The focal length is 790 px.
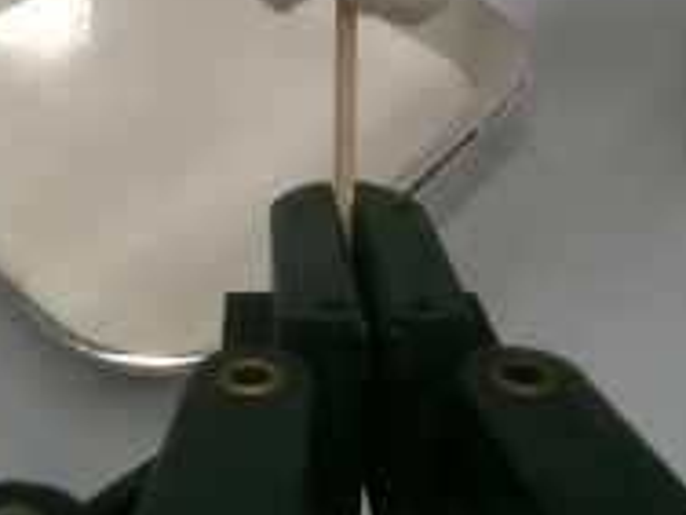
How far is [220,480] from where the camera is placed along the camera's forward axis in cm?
6.0

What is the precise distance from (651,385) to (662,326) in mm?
17

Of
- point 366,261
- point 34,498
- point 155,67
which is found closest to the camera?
point 34,498

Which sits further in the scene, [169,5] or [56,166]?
[169,5]

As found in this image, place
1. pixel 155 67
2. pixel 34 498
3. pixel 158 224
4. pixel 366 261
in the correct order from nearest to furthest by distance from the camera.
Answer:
1. pixel 34 498
2. pixel 366 261
3. pixel 158 224
4. pixel 155 67

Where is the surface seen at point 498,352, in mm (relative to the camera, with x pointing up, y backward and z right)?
(-9, -77, 14)

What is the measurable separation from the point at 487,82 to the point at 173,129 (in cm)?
8.8

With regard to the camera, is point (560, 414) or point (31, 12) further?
point (31, 12)

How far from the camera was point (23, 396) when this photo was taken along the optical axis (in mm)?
149

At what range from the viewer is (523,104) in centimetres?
23.0

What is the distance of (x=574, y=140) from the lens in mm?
224

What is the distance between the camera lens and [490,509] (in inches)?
2.71

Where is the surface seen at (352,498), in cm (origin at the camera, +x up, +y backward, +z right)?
(-2.4, -8.3, 0.1)

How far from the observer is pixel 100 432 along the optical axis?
0.484ft

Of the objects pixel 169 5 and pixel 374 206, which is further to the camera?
pixel 169 5

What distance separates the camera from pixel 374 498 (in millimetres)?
85

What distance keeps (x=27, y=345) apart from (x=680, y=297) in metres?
0.147

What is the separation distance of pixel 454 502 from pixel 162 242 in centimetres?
11.2

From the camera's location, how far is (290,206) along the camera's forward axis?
10.7cm

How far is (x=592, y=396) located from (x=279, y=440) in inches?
1.08

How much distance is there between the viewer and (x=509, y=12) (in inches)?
10.13

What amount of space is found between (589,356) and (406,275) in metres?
0.105

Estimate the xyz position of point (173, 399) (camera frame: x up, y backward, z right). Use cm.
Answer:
(-2.8, -15.4, -3.3)
